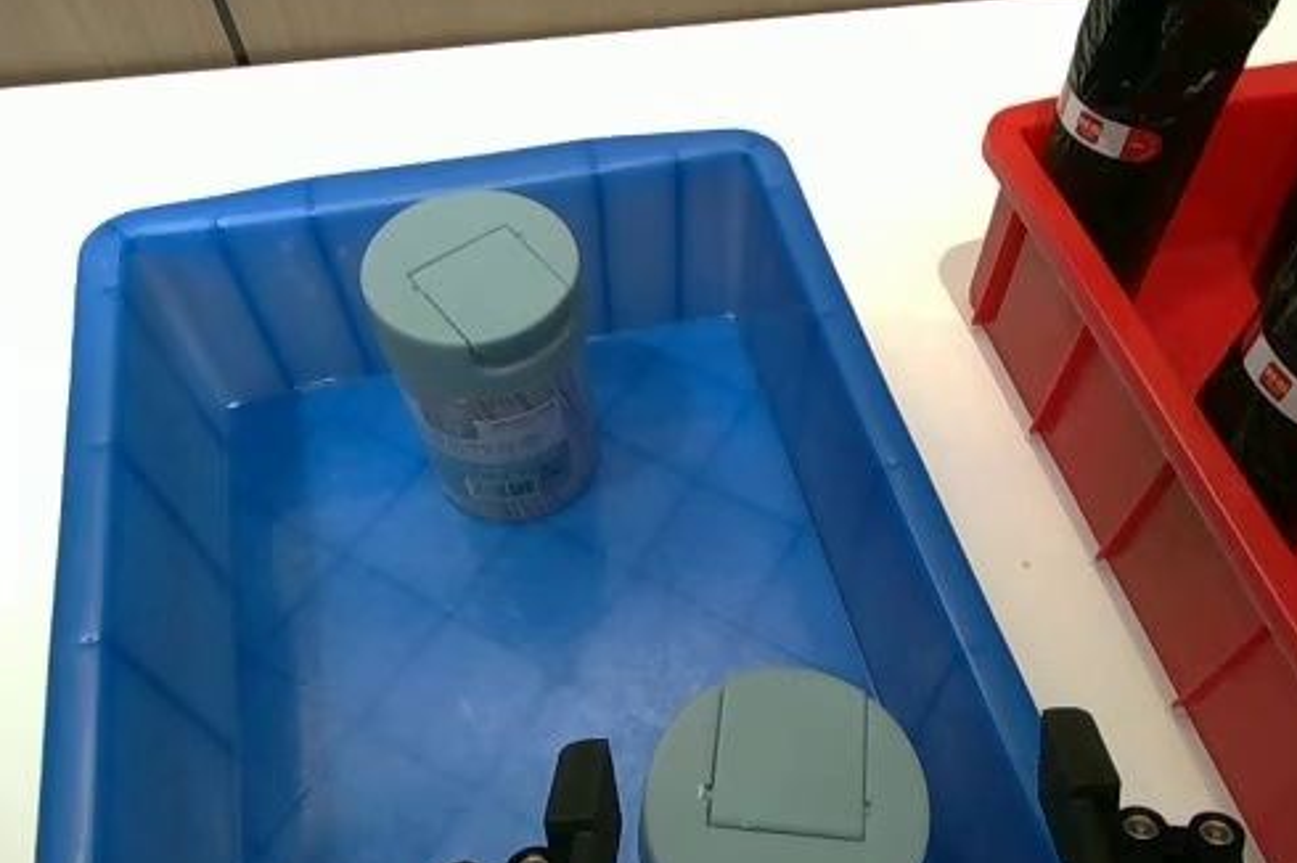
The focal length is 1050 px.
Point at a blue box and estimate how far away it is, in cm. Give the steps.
Pixel: (173, 671)
Edges: (51, 656), (961, 552)
Span in the image = sqrt((961 - 51)^2 + (656 - 552)^2) = 916 px
Real span: about 17.4 cm
Depth = focal length * real span / span in the image = 1050 * 17.4 / 916 = 19.9 cm
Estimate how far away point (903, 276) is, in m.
0.366
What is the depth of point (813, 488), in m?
0.290
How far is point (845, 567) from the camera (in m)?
0.274
